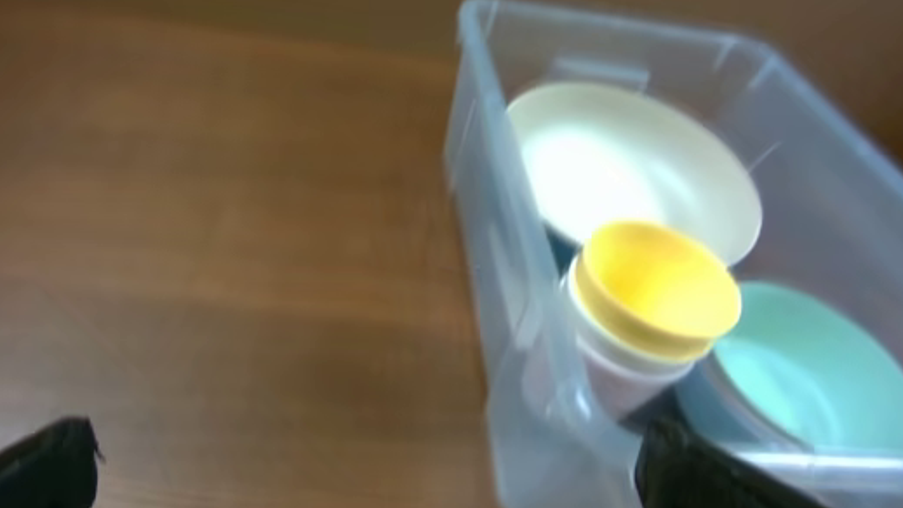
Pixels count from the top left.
> How far should the end effector advance along its axis to be level with the container at <839, 247>?
about 0.280 m
> Figure out whether the container at <839, 247> lies left or right of the hand.
right
